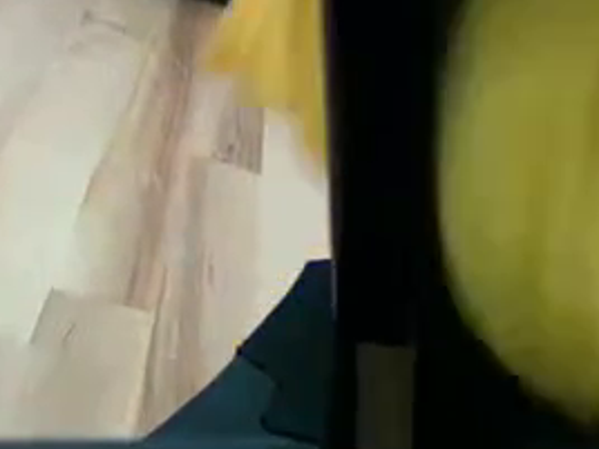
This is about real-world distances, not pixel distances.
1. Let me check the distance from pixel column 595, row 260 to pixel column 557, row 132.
1.2 centimetres
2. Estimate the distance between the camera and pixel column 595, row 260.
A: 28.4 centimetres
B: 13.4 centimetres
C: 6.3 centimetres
C
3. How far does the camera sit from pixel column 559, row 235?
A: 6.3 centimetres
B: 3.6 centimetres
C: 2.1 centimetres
A
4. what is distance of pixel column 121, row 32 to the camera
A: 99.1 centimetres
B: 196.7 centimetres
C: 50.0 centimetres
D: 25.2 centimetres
C
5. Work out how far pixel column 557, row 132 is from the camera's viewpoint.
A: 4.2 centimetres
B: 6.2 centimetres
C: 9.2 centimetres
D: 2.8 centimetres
B
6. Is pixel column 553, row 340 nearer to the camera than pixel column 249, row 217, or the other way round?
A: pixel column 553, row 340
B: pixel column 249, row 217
A
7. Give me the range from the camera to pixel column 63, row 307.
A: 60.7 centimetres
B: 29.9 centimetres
B
